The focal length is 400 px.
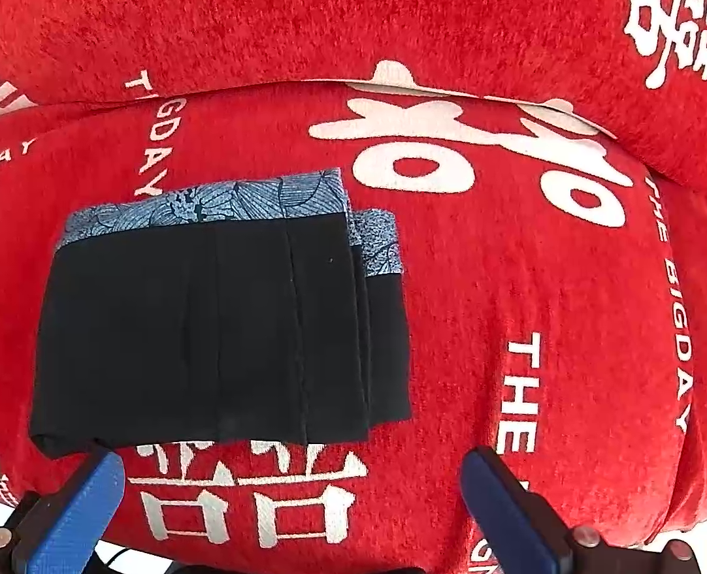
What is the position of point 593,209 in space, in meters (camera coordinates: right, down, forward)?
(0.269, -0.092, 0.386)

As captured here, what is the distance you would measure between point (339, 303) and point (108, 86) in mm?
357

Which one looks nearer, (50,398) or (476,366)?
(50,398)

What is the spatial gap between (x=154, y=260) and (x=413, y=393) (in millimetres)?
230

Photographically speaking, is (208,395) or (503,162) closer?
(208,395)

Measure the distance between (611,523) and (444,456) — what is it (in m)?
0.238

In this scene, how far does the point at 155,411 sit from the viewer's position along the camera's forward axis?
241 millimetres

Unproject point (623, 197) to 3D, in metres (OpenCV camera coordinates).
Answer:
(0.330, -0.117, 0.401)

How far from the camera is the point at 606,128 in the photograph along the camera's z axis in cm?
41.3

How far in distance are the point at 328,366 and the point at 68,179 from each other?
0.358 metres

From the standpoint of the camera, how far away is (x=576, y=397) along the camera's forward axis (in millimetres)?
336

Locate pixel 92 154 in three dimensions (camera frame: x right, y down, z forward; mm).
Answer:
(-281, -159, 363)

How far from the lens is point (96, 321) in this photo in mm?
257

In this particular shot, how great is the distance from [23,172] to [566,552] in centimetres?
56.3

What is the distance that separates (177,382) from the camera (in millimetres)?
247

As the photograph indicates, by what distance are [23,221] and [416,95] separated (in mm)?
459

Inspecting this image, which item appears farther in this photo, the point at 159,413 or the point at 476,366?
the point at 476,366

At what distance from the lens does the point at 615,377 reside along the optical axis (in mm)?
345

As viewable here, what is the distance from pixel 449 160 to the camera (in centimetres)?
37.9

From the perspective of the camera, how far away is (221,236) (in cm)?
27.5

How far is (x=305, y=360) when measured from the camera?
0.840 feet
